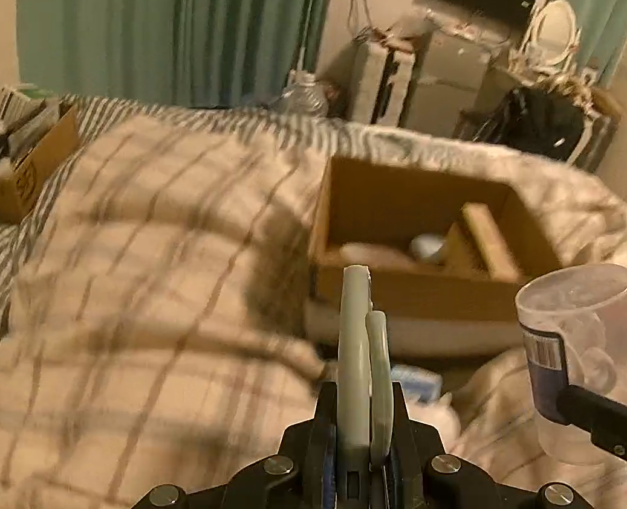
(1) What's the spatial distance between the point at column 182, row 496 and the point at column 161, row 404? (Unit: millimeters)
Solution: They're about 134 millimeters apart.
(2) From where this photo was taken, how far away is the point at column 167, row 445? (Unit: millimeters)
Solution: 162 millimeters, roughly.
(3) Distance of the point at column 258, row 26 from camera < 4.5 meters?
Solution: Yes
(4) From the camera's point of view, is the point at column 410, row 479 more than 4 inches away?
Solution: No
